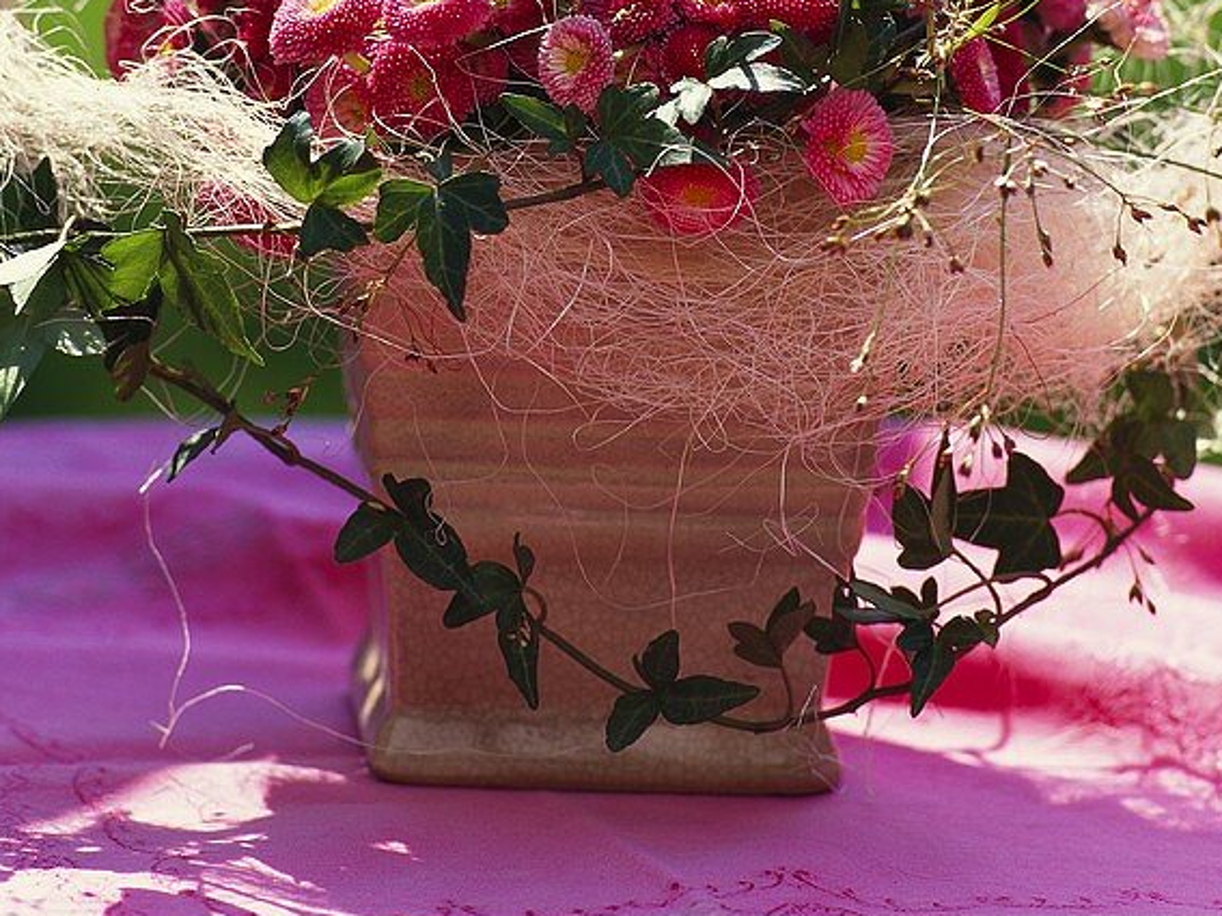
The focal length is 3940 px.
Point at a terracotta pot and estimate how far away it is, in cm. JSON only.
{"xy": [593, 580], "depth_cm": 95.6}
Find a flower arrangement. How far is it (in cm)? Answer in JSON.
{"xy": [654, 91], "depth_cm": 87.3}
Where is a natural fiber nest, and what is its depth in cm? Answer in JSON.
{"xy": [755, 289], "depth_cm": 90.6}
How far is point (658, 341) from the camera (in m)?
0.909
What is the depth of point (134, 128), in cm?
91.8
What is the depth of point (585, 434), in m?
0.930
